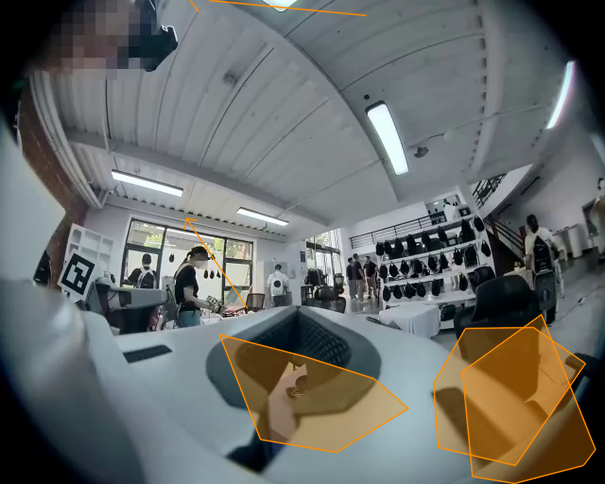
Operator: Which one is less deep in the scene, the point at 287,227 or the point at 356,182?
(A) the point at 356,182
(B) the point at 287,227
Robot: A
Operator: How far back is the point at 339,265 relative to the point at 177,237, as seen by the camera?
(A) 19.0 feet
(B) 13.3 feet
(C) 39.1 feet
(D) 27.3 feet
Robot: B
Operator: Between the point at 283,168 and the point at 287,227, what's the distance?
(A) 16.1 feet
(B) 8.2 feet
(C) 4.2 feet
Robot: B
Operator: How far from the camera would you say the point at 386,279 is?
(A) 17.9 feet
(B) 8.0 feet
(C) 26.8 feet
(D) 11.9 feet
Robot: B
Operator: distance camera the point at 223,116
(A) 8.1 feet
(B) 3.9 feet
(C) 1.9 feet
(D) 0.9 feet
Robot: B
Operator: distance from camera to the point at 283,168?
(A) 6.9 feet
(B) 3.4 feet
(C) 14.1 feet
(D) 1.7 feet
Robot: A
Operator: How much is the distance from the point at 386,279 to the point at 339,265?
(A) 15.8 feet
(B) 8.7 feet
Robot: A
